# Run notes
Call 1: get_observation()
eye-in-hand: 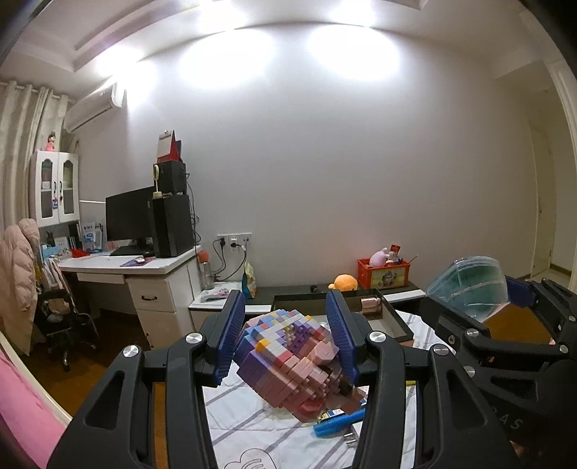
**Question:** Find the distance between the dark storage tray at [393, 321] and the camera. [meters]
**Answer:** 0.42

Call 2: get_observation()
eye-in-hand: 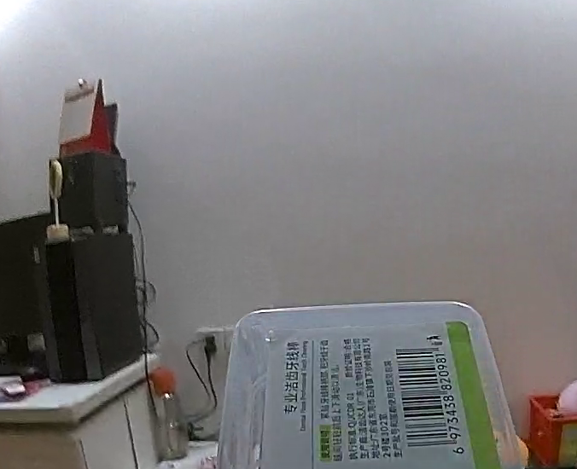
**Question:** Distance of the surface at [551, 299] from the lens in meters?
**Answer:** 1.37

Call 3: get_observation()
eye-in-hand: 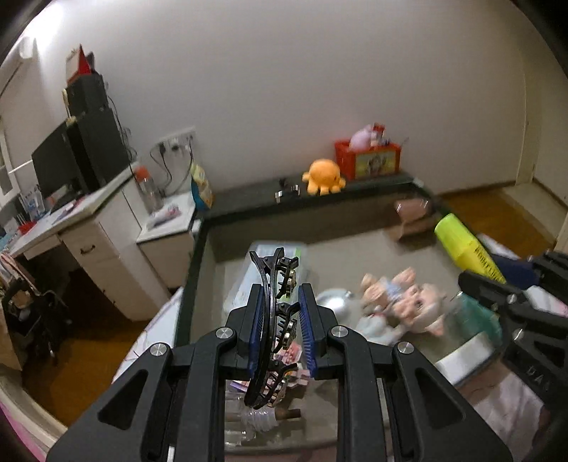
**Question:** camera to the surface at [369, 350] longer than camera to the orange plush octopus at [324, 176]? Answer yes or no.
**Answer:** no

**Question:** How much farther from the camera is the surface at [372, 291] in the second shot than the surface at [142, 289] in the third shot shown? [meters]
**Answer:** 0.59

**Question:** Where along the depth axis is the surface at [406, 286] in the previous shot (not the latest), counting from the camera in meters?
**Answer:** 1.43

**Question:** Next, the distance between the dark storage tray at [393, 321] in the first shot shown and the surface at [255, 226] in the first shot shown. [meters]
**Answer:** 1.18

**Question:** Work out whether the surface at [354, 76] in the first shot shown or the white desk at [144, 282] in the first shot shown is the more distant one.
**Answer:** surface at [354, 76] in the first shot shown

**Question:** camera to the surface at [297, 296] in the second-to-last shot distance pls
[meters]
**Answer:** 1.48

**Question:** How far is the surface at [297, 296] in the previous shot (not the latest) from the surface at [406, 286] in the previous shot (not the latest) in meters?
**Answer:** 0.31

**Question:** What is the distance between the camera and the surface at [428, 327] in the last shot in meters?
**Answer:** 0.12

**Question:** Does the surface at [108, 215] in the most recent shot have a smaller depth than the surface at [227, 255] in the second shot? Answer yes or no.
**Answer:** yes

